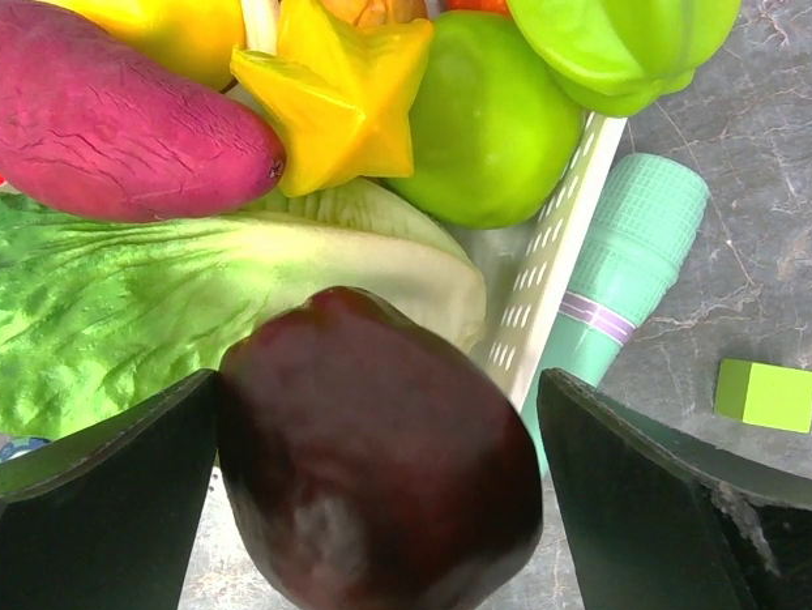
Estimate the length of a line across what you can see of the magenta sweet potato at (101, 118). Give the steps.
Actual size ~ 4.6 cm
Endpoints: (53, 206), (138, 52)
Size in pixels = sqrt((138 - 53)**2 + (206 - 52)**2) = 176 px
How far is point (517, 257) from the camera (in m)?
0.24
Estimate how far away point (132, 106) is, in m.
0.14
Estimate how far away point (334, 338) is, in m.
0.12
